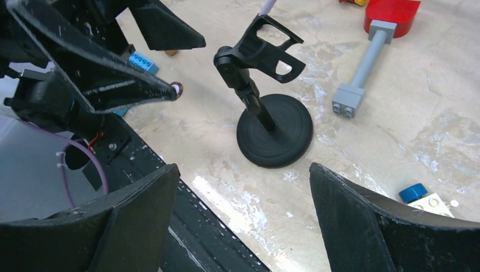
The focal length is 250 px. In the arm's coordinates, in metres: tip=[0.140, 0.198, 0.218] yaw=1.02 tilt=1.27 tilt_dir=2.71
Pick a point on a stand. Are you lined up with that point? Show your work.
Stand: pixel (275, 136)
Where the gripper would land, going straight down: (299, 220)
Error right in the picture ≈ -0.019 m
Error up in the picture ≈ 0.114 m
Picture right, in the arm's axes = (cos(yaw), sin(yaw)) = (cos(1.02), sin(1.02)) = (0.523, 0.852)
Picture up, in the arm's axes = (-sin(yaw), cos(yaw)) = (-0.852, 0.523)
Move = error right · picture right + error up · picture up = -0.019 · (0.523, 0.852) + 0.114 · (-0.852, 0.523) = (-0.107, 0.043) m
Target = tip + move = (0.140, 0.198) + (-0.107, 0.043) = (0.033, 0.241) m
Length of the move = √((-0.107)² + 0.043²) = 0.115 m
Lined up (within 0.02 m)? 0.115 ≥ 0.02, so no
